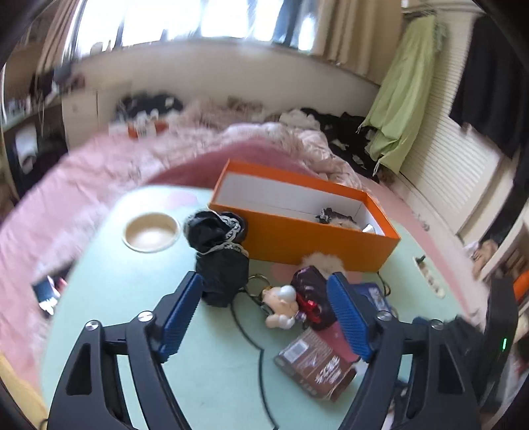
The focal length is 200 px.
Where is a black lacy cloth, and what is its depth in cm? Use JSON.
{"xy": [220, 255], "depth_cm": 16.6}
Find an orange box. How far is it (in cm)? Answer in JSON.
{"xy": [317, 238], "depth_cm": 21.5}
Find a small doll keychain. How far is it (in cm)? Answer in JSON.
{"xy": [281, 306], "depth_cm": 16.4}
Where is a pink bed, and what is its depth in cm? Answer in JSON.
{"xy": [99, 172], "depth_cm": 58.0}
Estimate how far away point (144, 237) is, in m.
0.223
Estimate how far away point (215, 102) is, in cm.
118.7
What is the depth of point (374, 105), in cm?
92.0
